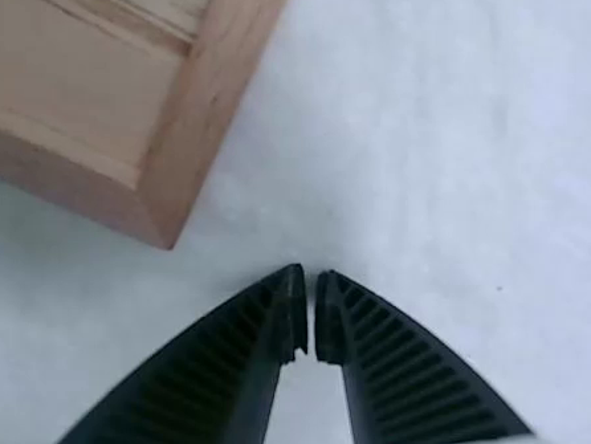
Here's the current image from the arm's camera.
what is distance of pixel (x=435, y=403) to the camera
(in cm) Round it. 9
Say which is nearer to the lens: pixel (x=284, y=440) or pixel (x=460, y=176). pixel (x=460, y=176)
Is pixel (x=587, y=304) more distant from the camera than 5 cm? (Y/N) Y
How far from pixel (x=284, y=440) is pixel (x=585, y=92) (cm)? Round it. 10
